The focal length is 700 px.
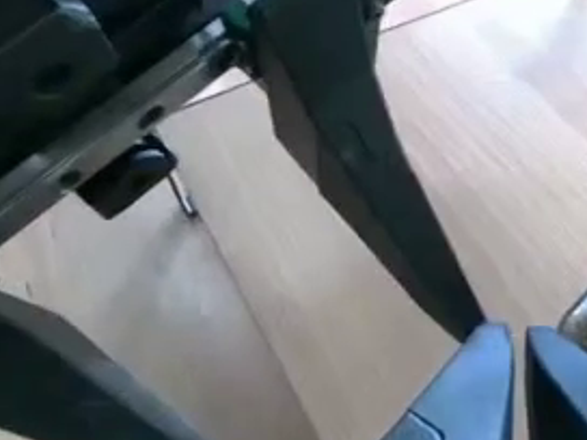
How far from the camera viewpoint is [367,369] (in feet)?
0.61

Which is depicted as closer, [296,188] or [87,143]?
[87,143]

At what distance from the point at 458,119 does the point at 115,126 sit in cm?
13.2

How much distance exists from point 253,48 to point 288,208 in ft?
0.30

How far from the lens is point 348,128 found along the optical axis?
132 millimetres

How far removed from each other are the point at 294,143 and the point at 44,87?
47 mm

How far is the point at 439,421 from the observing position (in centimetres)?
7.0

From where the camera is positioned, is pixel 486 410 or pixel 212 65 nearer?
pixel 486 410

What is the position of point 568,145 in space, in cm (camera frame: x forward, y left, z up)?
(22.3, -9.2, 2.5)

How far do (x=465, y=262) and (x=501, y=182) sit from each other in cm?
3.4

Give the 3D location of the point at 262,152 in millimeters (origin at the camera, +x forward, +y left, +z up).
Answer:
(244, 9, 23)

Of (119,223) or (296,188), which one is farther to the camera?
(119,223)

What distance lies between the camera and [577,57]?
249 mm

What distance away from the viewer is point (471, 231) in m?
0.21

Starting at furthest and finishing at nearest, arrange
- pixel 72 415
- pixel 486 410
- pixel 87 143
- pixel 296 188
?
pixel 296 188 > pixel 87 143 > pixel 72 415 > pixel 486 410

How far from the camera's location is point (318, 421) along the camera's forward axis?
18.1cm

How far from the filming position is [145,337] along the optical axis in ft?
0.85

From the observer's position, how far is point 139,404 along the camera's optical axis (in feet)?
0.41

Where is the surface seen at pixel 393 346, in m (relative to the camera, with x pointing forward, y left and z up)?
(0.190, -0.028, -0.035)

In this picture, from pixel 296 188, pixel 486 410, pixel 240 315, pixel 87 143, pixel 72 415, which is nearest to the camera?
pixel 486 410

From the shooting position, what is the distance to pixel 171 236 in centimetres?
28.8

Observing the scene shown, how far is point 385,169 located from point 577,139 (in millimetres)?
123

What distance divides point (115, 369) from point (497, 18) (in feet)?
0.68
